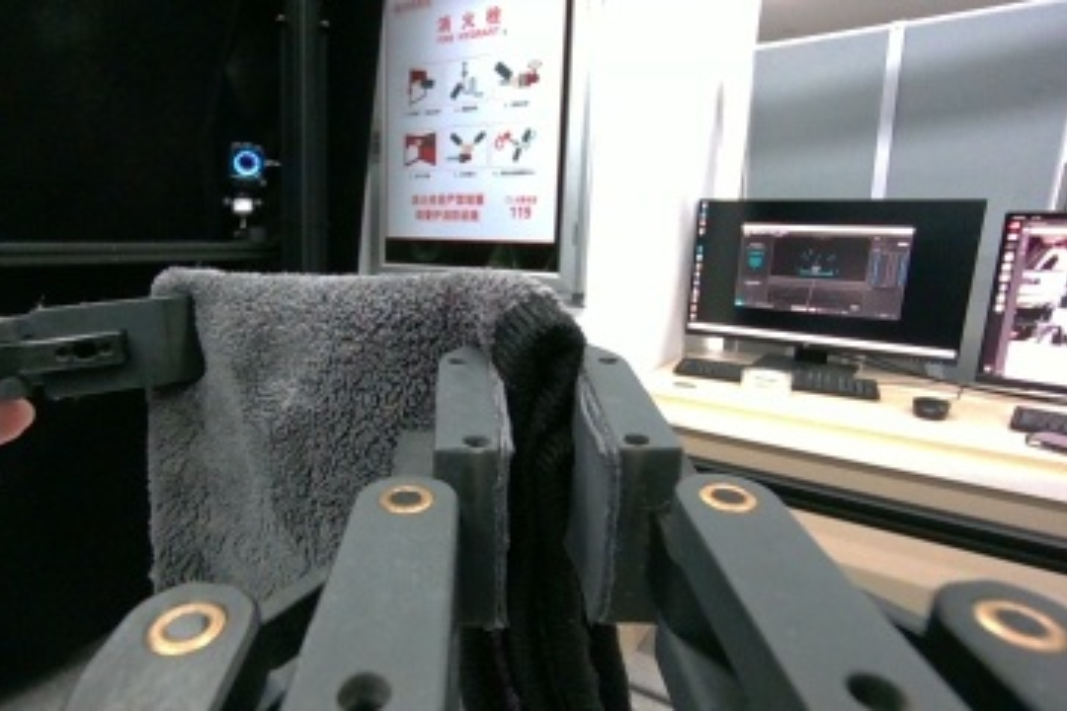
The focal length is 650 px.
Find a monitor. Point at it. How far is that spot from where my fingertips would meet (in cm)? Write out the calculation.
Where the fingertips would meet: pixel (521, 392), depth ≈ 11.2 cm
Monitor: pixel (825, 276), depth ≈ 154.3 cm
Forward = object depth − fingertip depth = 154.3 − 11.2 = 143.1 cm
Right of the fingertips ≈ 84.7 cm
Down from the fingertips ≈ -19.4 cm
Distance = √(forward² + right² + down²) = √(143.1² + 84.7² + (-19.4)²) = 167.4 cm
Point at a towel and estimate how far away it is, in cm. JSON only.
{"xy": [274, 436], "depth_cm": 14.5}
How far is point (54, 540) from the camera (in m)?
1.360
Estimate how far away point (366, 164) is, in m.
1.461
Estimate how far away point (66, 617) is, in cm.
141.4
